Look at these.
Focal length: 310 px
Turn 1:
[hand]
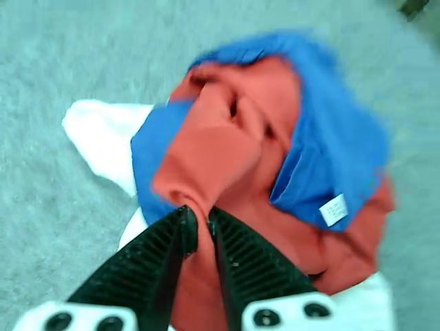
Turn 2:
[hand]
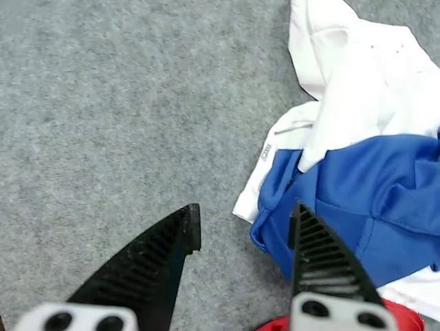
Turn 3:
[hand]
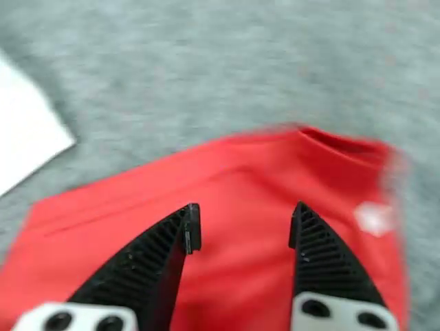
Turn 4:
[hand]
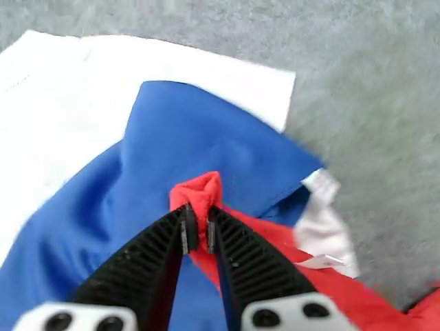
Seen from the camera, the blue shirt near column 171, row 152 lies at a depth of 7.2 inches.
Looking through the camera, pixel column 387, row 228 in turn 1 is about 10.7 inches away.
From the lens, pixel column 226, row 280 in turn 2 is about 10.1 inches away.
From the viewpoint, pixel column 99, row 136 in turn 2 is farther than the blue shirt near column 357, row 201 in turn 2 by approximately 2.1 inches.
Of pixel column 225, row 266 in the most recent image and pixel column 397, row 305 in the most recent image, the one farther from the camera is pixel column 397, row 305 in the most recent image.
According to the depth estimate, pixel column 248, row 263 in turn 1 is 3.7 inches from the camera.
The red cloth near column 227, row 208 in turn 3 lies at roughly 7.1 inches from the camera.
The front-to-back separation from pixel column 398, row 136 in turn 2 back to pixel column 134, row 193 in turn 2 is 1.5 inches.
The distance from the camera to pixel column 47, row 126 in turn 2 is 9.5 inches.
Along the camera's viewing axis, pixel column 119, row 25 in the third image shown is 6.9 inches out.
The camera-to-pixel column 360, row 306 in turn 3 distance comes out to 3.0 inches.
